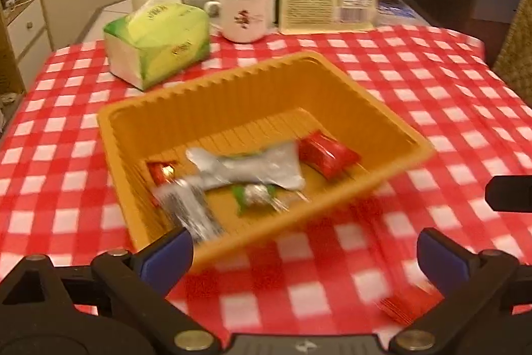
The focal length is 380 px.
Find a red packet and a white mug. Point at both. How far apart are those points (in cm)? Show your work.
Red packet: at (331, 154), depth: about 38.0 cm
White mug: at (244, 14), depth: about 58.5 cm
Gap across the image: about 25.0 cm
Depth gap = 58.5 - 38.0 = 20.5 cm
Total distance = sqrt(gap across the image^2 + depth gap^2) = sqrt(25.0^2 + 20.5^2) = 32.3 cm
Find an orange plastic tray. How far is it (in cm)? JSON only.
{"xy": [214, 83], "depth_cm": 41.1}
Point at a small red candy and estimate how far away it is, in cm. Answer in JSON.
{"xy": [162, 172], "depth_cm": 35.4}
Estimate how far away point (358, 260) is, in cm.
32.3
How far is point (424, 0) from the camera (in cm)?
109.1
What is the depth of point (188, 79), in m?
0.53
